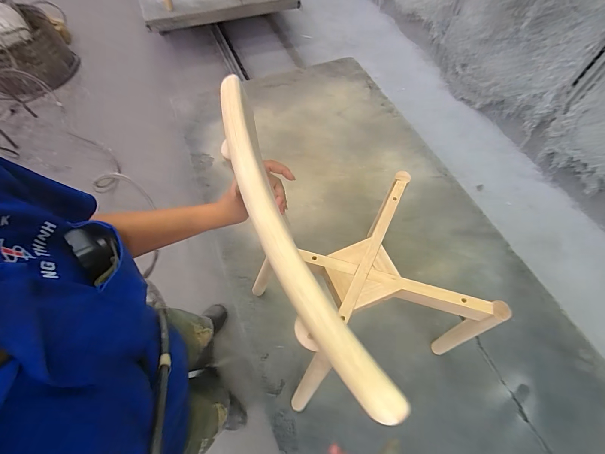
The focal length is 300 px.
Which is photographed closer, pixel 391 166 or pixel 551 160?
pixel 391 166

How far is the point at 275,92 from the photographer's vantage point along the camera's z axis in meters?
1.525

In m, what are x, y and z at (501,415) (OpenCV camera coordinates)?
(0.563, 0.533, 0.857)

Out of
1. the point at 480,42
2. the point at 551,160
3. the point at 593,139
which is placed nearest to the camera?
the point at 593,139

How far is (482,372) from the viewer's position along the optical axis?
91.6 centimetres

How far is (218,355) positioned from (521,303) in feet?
3.808

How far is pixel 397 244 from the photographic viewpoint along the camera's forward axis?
1.144 metres

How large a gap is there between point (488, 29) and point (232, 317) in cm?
229.2

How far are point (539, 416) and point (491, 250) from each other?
0.518m

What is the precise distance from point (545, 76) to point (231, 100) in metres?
2.016

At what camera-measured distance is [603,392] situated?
0.911m

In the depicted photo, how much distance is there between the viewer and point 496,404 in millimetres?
870

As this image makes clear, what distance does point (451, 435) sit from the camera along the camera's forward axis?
0.842 m

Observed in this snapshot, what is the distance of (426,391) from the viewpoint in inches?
35.60

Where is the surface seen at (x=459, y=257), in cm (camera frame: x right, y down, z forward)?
(57.3, 11.2, 110.5)

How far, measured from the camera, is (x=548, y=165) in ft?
5.620

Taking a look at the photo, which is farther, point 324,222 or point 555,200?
point 555,200

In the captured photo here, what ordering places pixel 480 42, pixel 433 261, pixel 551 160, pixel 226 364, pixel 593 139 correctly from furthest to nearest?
pixel 480 42 > pixel 551 160 > pixel 593 139 > pixel 226 364 > pixel 433 261

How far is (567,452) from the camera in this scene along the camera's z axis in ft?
2.697

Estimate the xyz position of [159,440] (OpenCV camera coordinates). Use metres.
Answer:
(-0.162, 0.242, 0.343)

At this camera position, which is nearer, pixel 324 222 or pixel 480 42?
pixel 324 222

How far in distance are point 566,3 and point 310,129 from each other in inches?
55.06

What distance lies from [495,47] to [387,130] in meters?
1.069
